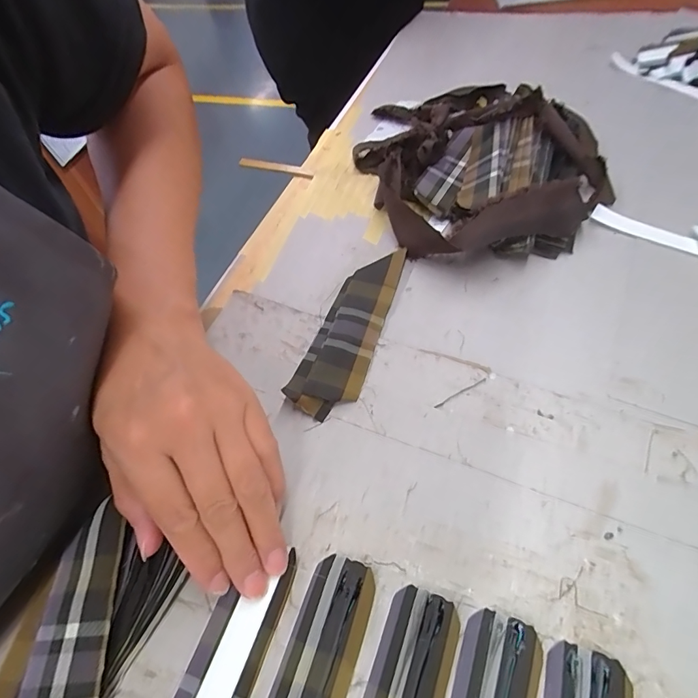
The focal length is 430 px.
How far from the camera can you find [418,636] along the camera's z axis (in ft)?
0.637

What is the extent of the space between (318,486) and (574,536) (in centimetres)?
13.2

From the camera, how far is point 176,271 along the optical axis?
261 mm

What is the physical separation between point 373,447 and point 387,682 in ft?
0.351

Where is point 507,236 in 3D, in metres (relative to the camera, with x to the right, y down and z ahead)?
(0.109, -0.078, 0.293)

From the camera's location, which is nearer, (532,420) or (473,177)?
(532,420)

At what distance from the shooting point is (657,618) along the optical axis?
189mm

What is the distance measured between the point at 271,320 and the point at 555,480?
20.1cm

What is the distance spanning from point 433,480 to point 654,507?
0.358ft

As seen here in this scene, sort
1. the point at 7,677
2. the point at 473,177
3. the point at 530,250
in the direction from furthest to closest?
the point at 473,177, the point at 530,250, the point at 7,677

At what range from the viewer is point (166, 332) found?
230 millimetres

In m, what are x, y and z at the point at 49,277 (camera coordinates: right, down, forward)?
(-0.121, -0.029, 0.173)

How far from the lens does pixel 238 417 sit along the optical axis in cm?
21.2

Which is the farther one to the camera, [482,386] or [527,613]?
[482,386]

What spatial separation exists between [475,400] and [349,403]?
76 mm

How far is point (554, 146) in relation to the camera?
0.342 meters

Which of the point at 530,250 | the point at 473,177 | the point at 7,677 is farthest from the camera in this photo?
the point at 473,177

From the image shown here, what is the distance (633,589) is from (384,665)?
11.9 cm

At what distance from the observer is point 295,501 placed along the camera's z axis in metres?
0.233

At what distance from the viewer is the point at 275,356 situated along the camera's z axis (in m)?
0.285

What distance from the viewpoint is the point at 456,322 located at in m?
0.290

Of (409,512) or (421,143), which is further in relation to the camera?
(421,143)

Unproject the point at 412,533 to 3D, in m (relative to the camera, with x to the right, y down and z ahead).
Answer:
(0.032, 0.095, 0.218)
